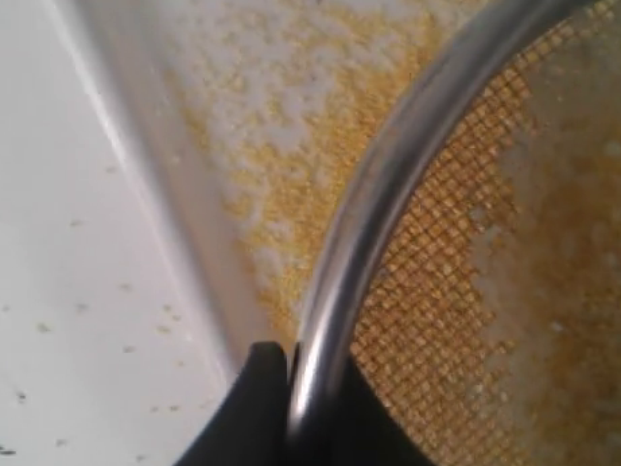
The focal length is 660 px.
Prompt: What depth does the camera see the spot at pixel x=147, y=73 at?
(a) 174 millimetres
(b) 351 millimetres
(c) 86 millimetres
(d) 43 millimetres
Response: a

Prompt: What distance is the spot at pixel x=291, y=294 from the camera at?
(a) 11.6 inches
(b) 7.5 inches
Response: b

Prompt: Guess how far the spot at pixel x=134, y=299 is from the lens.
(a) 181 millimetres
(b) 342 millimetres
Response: a

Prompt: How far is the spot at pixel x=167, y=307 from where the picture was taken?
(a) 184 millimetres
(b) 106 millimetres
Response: a

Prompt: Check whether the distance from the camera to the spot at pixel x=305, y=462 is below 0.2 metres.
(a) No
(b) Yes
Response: b

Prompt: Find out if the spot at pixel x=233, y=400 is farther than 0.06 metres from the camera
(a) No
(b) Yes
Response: b

